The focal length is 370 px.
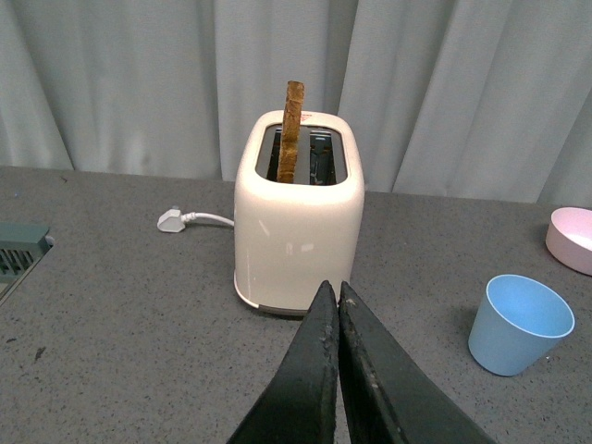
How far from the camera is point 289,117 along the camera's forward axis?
32.1cm

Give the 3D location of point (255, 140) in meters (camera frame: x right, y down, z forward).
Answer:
(-0.045, -0.097, 0.411)

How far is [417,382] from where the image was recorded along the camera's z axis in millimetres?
65

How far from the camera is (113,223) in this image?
1.781ft

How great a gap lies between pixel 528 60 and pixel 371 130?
23.7cm

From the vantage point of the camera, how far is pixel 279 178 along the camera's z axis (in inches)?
13.66

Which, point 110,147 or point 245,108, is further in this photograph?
point 110,147

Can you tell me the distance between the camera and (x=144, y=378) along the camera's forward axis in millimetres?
350

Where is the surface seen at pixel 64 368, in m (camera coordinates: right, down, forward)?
(-0.224, 0.137, 0.353)

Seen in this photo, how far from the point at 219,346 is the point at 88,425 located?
0.426 feet

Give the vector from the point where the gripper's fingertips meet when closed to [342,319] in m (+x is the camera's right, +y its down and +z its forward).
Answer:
(0.002, 0.000, -0.018)

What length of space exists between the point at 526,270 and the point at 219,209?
18.10 inches

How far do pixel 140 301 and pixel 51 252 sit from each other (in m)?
0.163

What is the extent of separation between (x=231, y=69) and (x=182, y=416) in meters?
0.458

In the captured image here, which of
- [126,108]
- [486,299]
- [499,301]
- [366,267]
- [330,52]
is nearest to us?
[486,299]

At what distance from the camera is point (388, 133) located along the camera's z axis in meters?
0.604

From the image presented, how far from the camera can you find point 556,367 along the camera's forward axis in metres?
0.389

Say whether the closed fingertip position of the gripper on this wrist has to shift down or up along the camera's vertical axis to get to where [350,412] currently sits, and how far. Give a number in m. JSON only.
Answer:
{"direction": "down", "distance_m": 0.020}

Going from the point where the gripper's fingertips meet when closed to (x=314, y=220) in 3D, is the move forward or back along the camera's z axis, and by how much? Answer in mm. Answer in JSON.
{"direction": "forward", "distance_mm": 236}

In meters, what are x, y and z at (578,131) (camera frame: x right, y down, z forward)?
(0.463, -0.157, 0.599)

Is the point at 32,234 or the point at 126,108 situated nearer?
the point at 32,234

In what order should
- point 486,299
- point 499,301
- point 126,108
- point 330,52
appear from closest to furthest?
point 486,299, point 499,301, point 330,52, point 126,108

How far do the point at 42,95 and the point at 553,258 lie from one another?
823mm

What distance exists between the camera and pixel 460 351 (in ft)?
1.311

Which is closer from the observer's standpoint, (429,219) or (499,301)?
(499,301)

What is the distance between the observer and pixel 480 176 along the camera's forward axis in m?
0.638

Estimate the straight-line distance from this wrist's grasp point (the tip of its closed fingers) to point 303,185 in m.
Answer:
0.246
